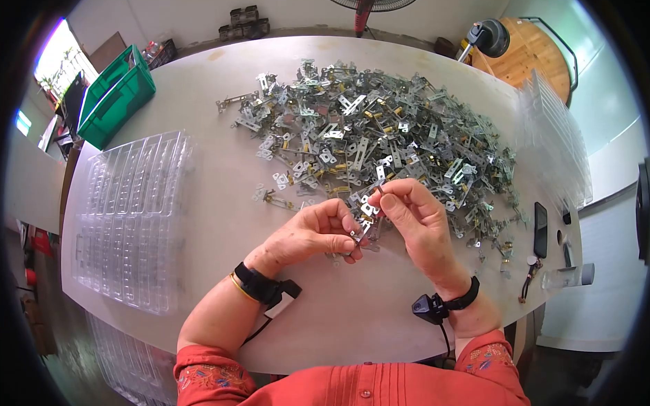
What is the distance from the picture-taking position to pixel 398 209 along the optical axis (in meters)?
0.229

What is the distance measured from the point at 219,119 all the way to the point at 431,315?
58.6 cm

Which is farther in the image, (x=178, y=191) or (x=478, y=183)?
(x=478, y=183)

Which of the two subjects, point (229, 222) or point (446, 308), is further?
point (229, 222)

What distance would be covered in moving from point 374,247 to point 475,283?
0.607ft

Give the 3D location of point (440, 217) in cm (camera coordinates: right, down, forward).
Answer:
(13.5, 1.6, 22.3)

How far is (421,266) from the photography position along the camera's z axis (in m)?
0.227

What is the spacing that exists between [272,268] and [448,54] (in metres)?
3.190

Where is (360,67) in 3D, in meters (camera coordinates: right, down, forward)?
(0.100, -0.390, 0.516)

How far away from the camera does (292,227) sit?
0.952ft

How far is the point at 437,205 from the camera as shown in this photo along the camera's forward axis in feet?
0.737

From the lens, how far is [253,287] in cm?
27.7

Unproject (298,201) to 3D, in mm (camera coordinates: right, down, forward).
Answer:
(-47, -2, 383)

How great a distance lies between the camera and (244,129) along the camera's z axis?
16.75 inches

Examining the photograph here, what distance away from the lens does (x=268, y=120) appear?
1.391ft

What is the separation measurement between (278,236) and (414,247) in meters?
0.179

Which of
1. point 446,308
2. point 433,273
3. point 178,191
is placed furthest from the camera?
point 178,191

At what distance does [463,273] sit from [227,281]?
336 mm

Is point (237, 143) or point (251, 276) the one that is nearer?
point (251, 276)

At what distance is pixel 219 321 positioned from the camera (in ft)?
0.822

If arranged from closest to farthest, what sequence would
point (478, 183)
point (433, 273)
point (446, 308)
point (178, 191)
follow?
point (433, 273) → point (446, 308) → point (178, 191) → point (478, 183)

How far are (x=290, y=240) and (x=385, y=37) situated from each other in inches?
100.21

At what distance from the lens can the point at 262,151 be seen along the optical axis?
38.5 centimetres
